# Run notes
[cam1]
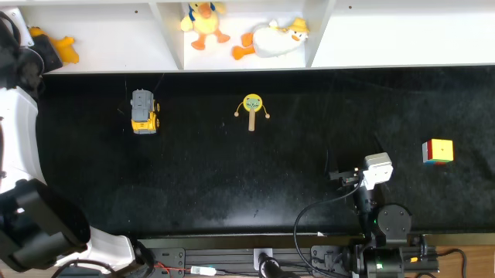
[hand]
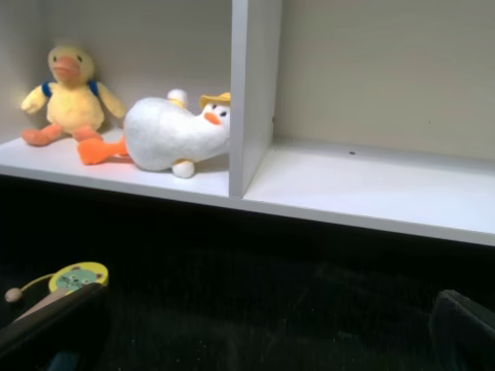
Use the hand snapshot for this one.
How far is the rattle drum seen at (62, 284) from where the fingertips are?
Approx. 12.0 inches
